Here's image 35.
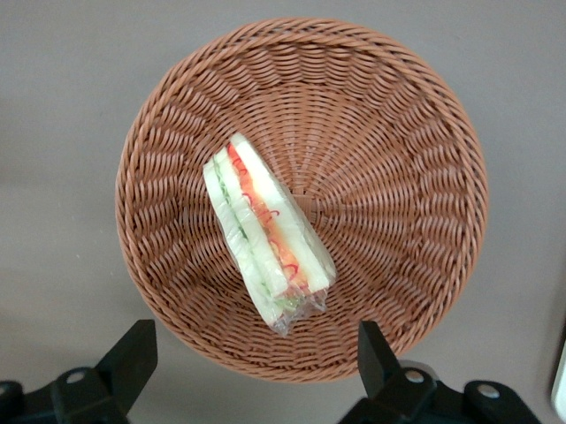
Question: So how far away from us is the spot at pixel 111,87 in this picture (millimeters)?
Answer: Looks like 304 mm.

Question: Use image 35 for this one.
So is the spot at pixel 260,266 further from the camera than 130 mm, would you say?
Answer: yes

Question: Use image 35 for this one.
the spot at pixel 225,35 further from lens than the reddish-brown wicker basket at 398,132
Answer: no

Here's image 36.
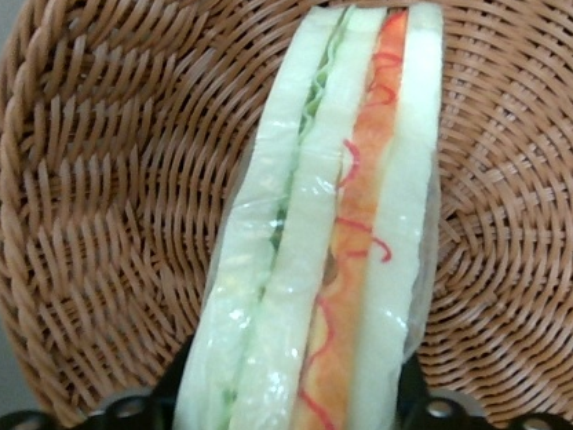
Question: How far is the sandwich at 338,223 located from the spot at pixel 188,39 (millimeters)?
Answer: Roughly 106 mm in a straight line.

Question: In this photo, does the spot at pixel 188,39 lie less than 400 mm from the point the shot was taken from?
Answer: yes

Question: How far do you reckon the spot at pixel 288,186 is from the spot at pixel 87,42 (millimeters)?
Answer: It's about 91 mm.

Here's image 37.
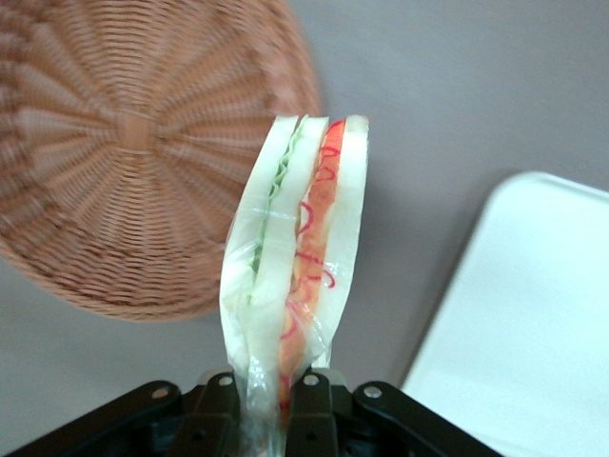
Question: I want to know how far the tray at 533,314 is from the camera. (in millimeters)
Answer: Somewhere near 317 mm.

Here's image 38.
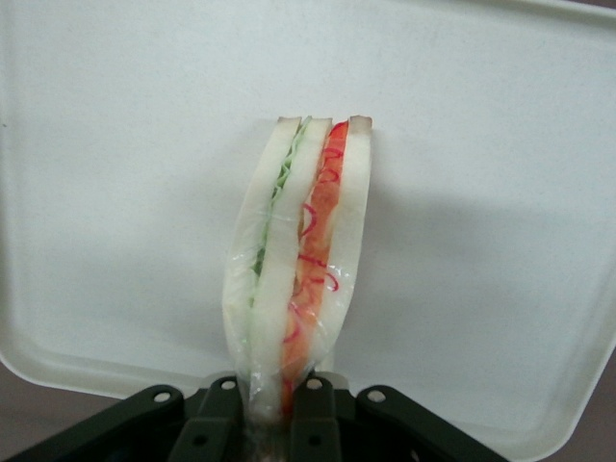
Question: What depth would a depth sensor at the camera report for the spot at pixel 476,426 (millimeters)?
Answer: Depth: 254 mm.

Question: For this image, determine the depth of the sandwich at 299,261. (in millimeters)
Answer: I'd estimate 130 mm.

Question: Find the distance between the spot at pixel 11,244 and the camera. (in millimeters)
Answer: Somewhere near 228 mm.

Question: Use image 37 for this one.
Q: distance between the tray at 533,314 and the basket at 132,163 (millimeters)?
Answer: About 363 mm apart.

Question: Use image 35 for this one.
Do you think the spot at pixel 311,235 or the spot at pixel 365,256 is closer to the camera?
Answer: The nearer one is the spot at pixel 311,235.

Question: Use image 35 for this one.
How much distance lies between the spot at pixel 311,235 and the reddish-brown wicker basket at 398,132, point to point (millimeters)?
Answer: Best guess: 131 mm.

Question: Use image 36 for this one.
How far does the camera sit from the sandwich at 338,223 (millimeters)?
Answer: 135 mm or so.

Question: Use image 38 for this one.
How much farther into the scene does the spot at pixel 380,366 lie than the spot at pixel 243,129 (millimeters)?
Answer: Roughly 41 mm farther from the camera.

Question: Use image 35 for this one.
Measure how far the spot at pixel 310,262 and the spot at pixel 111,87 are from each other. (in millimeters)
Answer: Around 242 mm, point to point.

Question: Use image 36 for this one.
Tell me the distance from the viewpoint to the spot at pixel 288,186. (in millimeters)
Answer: It's about 140 mm away.

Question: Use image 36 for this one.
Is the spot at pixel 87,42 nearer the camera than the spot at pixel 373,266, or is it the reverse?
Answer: That's the spot at pixel 373,266.

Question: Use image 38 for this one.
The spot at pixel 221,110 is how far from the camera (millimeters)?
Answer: That's 199 mm.

